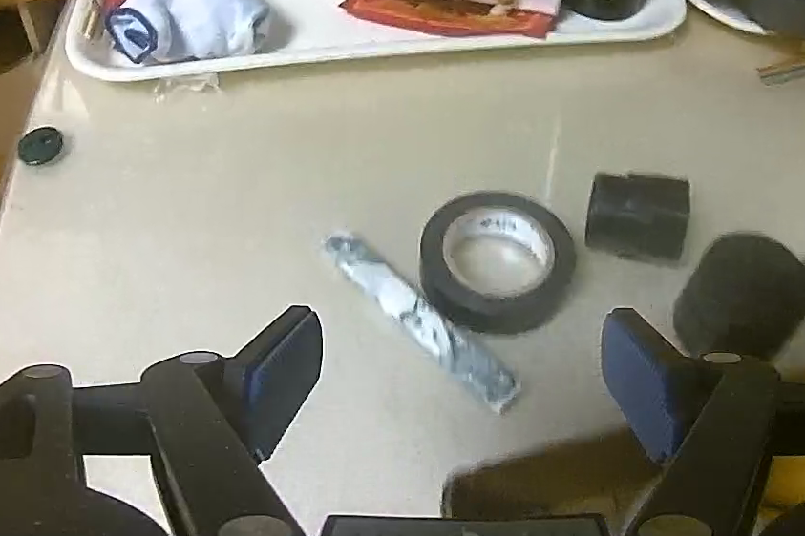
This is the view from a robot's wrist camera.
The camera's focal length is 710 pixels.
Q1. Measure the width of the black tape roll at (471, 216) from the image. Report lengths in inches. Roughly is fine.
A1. 3 inches

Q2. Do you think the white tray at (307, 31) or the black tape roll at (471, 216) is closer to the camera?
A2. The black tape roll

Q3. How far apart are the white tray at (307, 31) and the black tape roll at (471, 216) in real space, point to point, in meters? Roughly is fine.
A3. 0.18 meters

